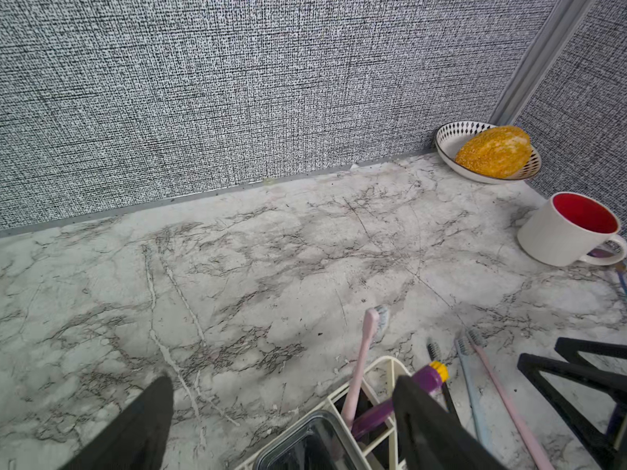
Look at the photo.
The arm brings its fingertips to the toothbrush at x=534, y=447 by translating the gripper 28cm to the right, 23cm down and 9cm forward.
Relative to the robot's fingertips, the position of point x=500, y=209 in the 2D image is higher.
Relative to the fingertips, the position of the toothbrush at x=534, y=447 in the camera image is lower.
